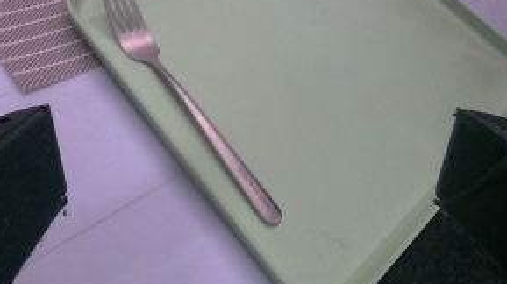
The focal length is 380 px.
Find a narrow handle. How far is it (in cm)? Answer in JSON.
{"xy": [262, 202], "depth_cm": 21.9}
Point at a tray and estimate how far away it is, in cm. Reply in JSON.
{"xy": [328, 55], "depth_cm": 31.0}
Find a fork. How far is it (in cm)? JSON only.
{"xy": [137, 42], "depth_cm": 25.5}
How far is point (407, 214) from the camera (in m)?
0.248
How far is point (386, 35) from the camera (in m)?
0.348
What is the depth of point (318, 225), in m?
0.223
